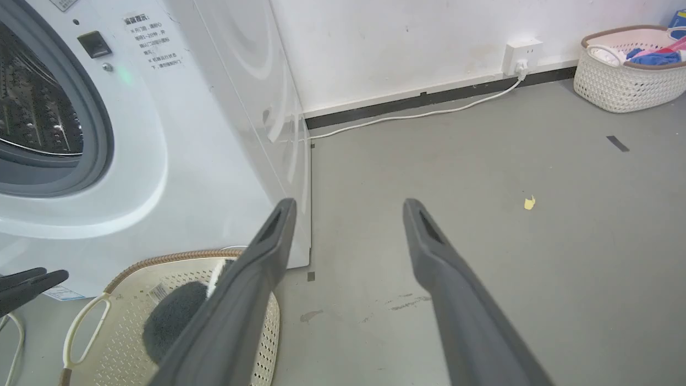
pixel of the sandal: can't see any sandal
the surface at (x=297, y=21) observed depth (meters): 0.687
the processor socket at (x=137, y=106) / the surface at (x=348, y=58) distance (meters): no processor socket in this image
wall socket (x, y): (x=522, y=51)
the surface at (x=275, y=78) observed depth (meters): 0.562
